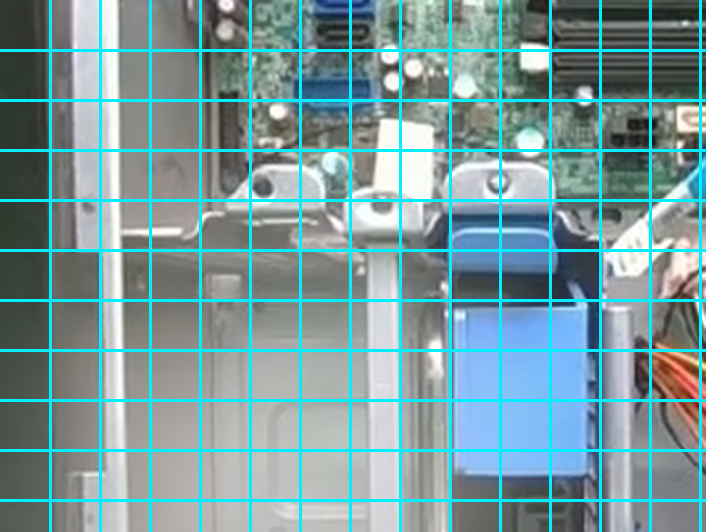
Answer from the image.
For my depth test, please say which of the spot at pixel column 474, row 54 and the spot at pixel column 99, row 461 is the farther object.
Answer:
the spot at pixel column 474, row 54
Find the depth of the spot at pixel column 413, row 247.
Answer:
about 0.168 m
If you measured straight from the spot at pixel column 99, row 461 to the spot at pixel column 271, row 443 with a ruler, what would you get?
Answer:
about 0.166 m
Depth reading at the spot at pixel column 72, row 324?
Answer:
about 0.156 m
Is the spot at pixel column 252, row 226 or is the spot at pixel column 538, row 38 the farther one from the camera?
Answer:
the spot at pixel column 538, row 38
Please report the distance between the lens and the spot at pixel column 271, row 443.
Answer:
about 0.321 m
